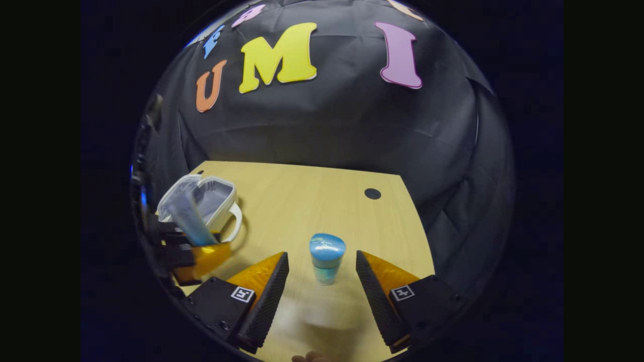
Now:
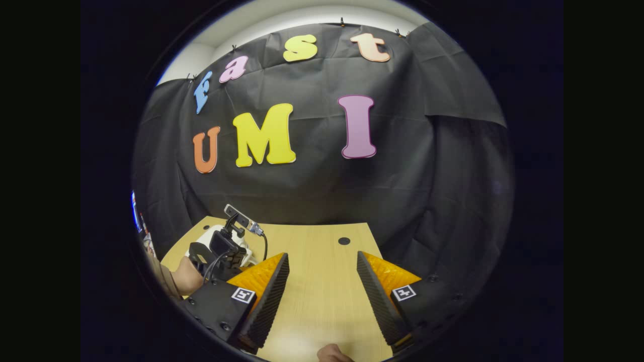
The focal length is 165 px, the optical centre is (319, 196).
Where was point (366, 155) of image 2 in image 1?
[409, 84]
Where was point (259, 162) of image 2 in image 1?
[268, 82]
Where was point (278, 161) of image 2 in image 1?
[292, 78]
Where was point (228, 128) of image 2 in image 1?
[235, 57]
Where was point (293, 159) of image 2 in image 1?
[312, 74]
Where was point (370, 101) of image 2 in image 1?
[412, 36]
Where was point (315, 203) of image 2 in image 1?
[340, 131]
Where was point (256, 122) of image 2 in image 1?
[268, 43]
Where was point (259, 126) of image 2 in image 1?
[272, 46]
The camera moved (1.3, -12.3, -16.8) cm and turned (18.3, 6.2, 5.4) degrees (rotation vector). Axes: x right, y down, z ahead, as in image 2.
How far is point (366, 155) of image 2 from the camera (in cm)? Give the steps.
Match in image 1: (409, 84)
Lens distortion: too large to triangulate
Estimated depth ≈ 70.8 cm
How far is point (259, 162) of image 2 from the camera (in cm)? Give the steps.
Match in image 1: (268, 82)
Lens distortion: too large to triangulate
Estimated depth ≈ 76.2 cm
